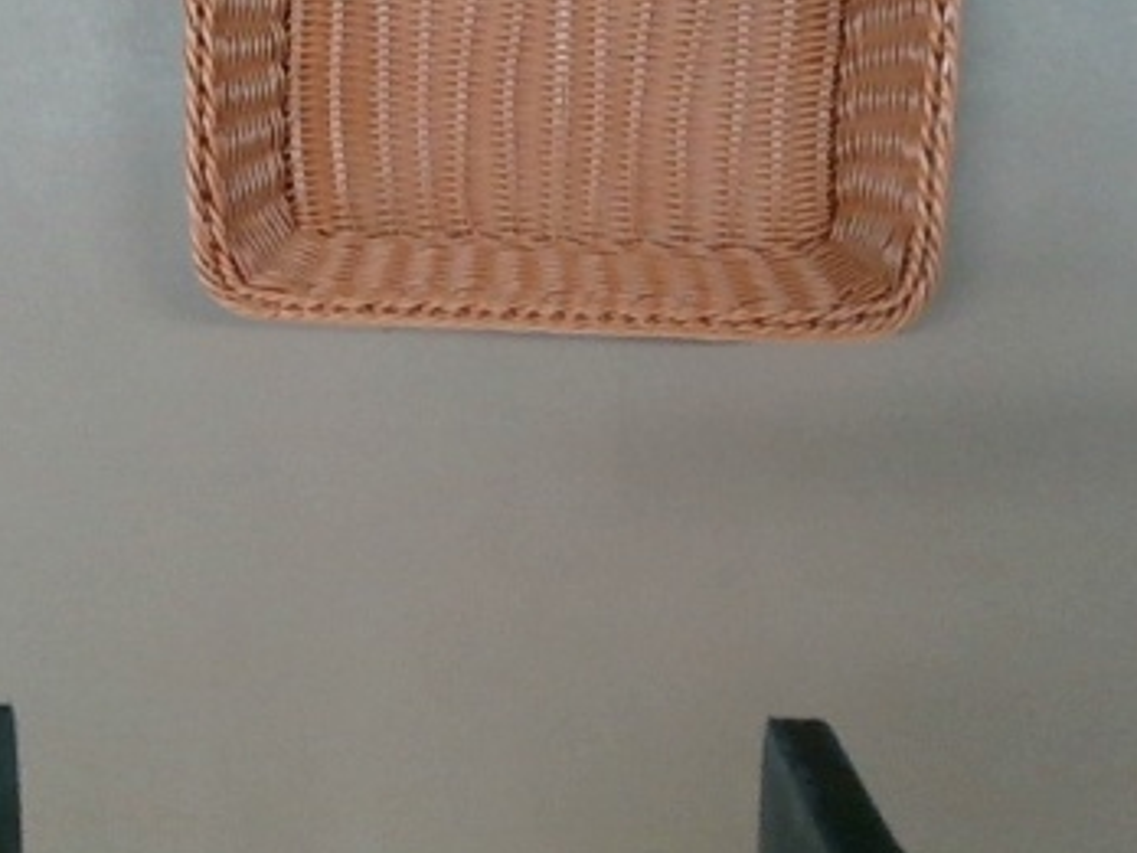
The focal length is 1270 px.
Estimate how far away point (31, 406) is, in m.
0.665
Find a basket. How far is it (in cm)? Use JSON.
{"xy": [560, 50], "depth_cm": 62.4}
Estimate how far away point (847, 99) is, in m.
0.614
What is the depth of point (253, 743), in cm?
68.7
